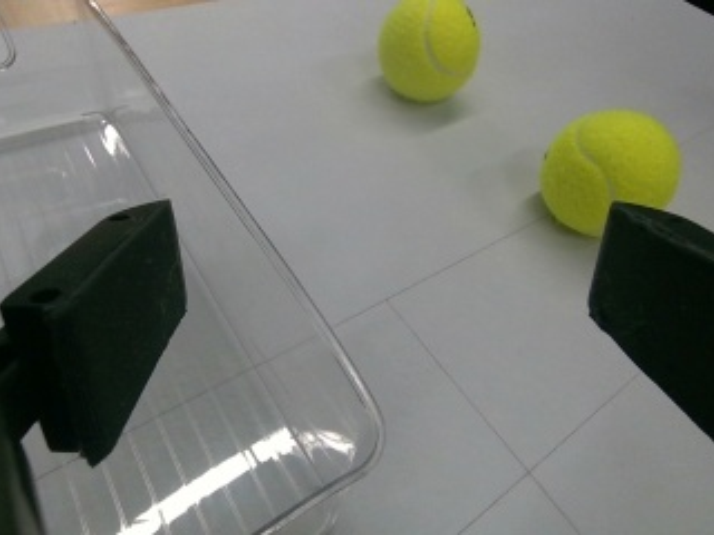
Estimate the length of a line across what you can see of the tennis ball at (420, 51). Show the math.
True size: about 6.3 cm
Opposite edges: (378, 51), (478, 51)
Apparent size = 478 - 378 = 100 px
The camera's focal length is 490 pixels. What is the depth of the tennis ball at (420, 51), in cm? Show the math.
Depth = focal length * true size / apparent size = 490 * 6.3 / 100 = 30.9 cm
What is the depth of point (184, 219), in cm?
23.6
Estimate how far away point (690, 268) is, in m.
0.073
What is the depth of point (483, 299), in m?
0.234
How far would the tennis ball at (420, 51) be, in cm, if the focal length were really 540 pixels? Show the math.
Depth = focal length * true size / apparent size = 540 * 6.3 / 100 = 34.0 cm
